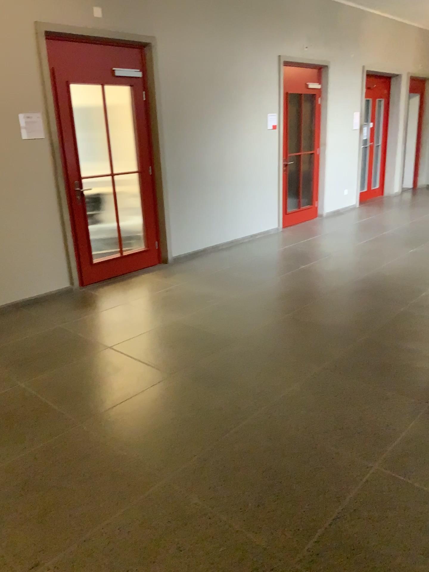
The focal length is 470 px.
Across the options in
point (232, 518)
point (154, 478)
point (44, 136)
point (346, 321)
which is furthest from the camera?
point (44, 136)

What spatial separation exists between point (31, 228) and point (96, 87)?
5.04 ft

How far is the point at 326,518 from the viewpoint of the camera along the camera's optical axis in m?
1.90

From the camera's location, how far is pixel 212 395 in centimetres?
284

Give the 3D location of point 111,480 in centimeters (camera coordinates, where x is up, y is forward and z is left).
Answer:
(-91, 216, 46)

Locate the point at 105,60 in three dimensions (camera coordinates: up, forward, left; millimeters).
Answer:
(2173, 4703, 1075)

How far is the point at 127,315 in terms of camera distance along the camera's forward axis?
4.16m

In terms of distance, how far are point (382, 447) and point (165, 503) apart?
1071 millimetres

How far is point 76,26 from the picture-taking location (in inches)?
171

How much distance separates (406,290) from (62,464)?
3421 mm

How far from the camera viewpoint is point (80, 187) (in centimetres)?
473

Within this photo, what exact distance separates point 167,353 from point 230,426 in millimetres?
1015

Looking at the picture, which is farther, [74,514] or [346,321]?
[346,321]

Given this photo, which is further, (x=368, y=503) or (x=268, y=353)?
(x=268, y=353)

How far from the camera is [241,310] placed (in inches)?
163

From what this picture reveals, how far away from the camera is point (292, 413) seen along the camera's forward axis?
2627mm

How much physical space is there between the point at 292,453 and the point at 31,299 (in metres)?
3.16

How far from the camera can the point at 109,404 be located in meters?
2.78

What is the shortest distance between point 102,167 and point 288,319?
97.8 inches

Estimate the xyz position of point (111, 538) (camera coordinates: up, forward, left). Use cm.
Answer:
(-101, 185, 40)

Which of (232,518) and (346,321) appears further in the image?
(346,321)

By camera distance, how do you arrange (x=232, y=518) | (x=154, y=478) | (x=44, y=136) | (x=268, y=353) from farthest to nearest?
(x=44, y=136), (x=268, y=353), (x=154, y=478), (x=232, y=518)

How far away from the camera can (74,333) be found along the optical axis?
381 cm
